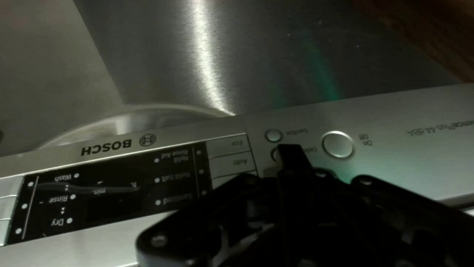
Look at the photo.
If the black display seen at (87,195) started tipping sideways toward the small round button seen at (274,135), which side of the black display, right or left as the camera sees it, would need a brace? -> Right
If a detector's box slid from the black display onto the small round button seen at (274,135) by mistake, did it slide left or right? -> Right
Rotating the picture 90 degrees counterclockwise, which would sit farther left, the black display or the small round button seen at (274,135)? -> The small round button
